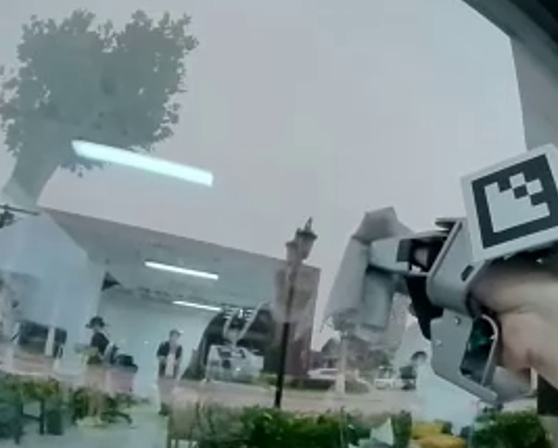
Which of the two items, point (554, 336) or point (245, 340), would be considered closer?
point (554, 336)

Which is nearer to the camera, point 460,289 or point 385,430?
point 460,289

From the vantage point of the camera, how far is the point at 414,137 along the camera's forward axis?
68.8 cm

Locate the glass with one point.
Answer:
[126, 114]

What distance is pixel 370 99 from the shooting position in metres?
0.695

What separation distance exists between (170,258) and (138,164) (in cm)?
17.1

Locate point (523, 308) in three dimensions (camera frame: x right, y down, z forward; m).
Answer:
(0.141, 0.045, 0.142)

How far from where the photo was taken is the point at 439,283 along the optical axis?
0.174 m

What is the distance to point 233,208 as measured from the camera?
0.570 m

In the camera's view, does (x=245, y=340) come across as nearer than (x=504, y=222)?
No

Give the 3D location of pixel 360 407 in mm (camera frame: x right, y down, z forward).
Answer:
(121, 314, 476)

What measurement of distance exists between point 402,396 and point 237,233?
408 millimetres

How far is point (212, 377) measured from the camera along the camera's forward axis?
488mm

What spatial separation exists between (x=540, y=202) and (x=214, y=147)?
21.32 inches

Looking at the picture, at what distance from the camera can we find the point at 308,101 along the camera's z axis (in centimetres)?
66.8

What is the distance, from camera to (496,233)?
150mm

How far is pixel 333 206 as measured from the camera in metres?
0.602

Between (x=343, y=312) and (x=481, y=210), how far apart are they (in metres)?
0.148
